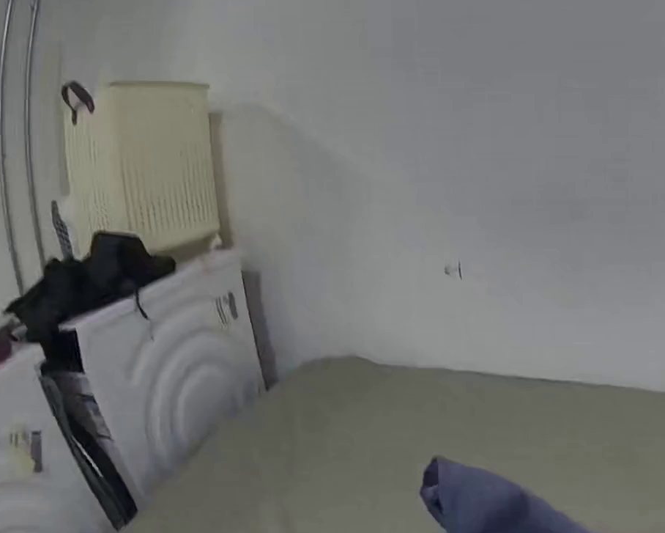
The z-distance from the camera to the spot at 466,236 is 1.02 m.
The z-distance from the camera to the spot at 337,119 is 1.12 m.
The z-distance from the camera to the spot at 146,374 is 0.89 m.
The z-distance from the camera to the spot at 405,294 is 1.13 m.
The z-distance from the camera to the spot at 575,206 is 0.87 m.
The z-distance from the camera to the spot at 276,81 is 1.18 m.
